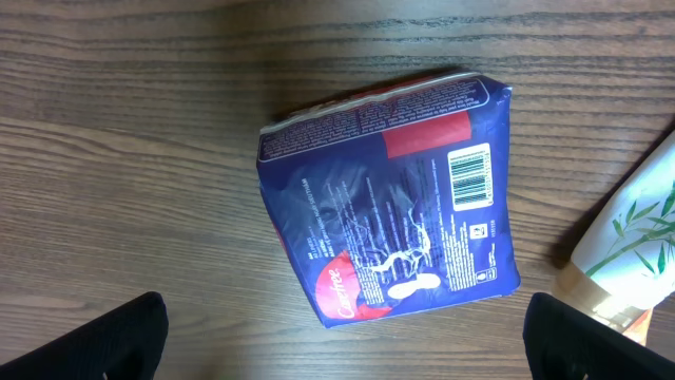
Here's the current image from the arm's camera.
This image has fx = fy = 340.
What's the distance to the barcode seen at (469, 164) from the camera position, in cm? 15.4
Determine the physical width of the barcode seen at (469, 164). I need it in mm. 18
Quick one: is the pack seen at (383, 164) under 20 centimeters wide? yes
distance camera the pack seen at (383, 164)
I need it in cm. 15.4
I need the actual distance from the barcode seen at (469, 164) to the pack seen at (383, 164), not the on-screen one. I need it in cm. 3.9
